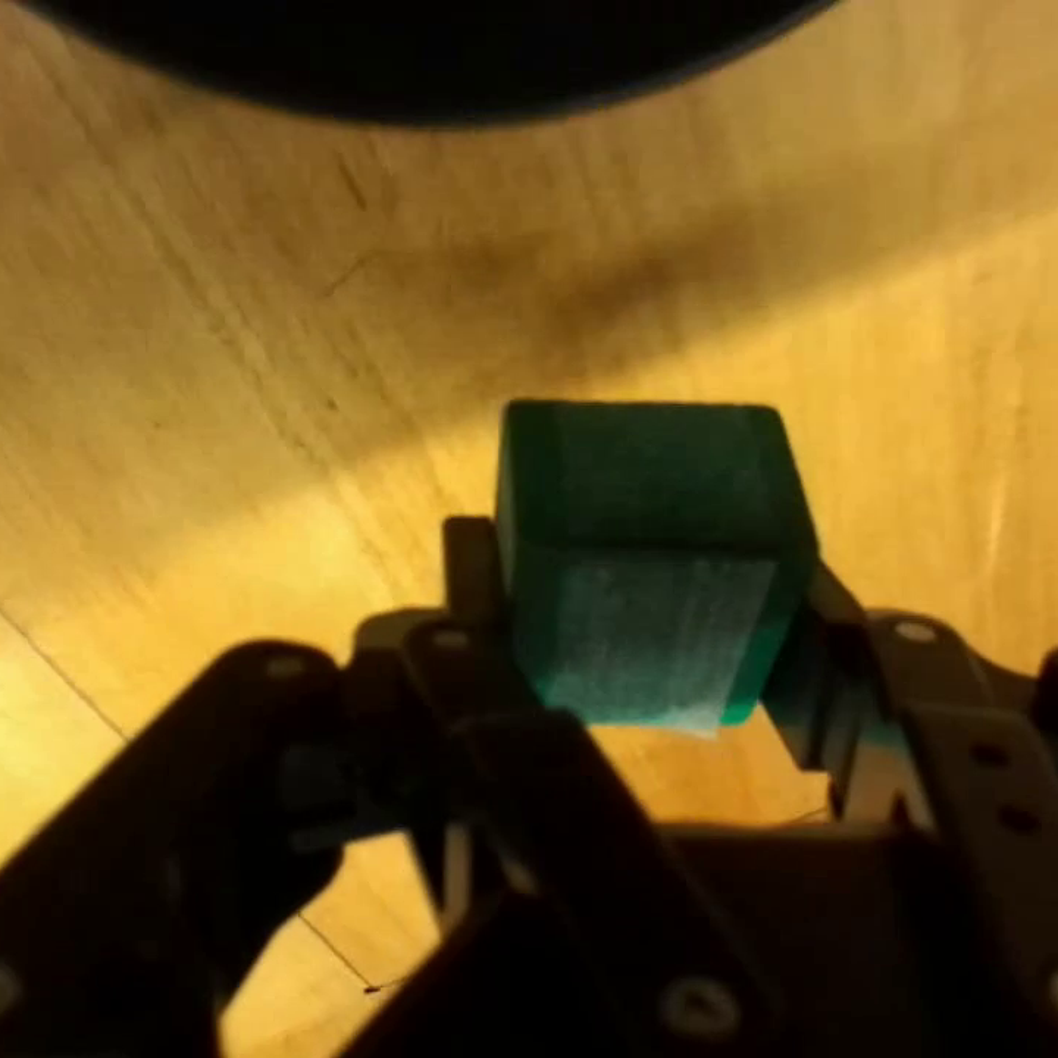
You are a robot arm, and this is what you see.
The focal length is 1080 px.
How about the block at pixel column 657, row 485, does it exceed 2 centimetres across?

yes

